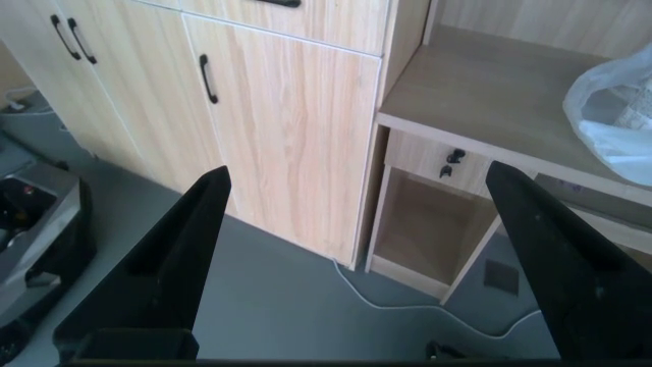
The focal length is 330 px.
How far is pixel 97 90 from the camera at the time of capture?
1.018 metres

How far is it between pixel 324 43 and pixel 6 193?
4.002ft

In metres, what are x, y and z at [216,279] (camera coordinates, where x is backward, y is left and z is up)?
(-1.149, 0.381, -0.300)

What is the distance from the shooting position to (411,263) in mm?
1078

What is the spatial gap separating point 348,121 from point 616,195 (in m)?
0.497

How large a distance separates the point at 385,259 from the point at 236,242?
55.0 cm

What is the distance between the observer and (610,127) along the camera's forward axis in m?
0.538

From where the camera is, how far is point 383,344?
3.376 ft

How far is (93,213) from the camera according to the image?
1283 mm

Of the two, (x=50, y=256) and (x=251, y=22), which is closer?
(x=251, y=22)

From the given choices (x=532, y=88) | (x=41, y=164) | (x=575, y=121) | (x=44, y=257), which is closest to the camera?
(x=575, y=121)

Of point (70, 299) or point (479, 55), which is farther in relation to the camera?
point (70, 299)

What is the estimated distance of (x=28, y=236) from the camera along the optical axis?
3.288 ft

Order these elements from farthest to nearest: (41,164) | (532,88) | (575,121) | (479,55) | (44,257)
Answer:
(41,164)
(44,257)
(479,55)
(532,88)
(575,121)

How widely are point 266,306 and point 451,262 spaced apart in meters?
0.624

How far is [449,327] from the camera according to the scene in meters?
1.057

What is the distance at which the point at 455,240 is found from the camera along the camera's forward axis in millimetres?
1128

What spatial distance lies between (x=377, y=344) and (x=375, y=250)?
0.286 meters

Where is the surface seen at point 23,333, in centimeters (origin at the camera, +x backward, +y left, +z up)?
(-101.4, 92.7, -42.7)

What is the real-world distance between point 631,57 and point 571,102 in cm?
16.3

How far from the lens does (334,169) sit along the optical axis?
0.824 meters

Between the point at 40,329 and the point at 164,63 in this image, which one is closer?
the point at 164,63

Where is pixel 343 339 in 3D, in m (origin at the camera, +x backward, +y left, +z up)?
(-1.037, -0.055, -0.458)
